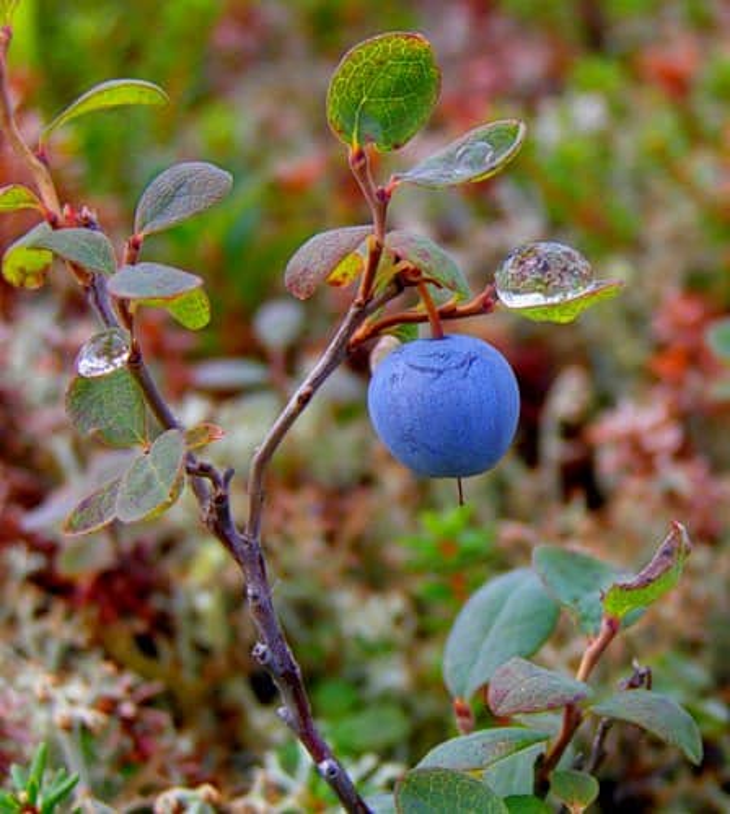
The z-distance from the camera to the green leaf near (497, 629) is 13.7cm.
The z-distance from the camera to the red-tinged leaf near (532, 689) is 11.5cm.
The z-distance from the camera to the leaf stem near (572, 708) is 12.1cm.
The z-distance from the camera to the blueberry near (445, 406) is 11.0cm.
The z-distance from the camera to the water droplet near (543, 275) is 11.0cm.
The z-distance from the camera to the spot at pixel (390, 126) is 11.1cm.
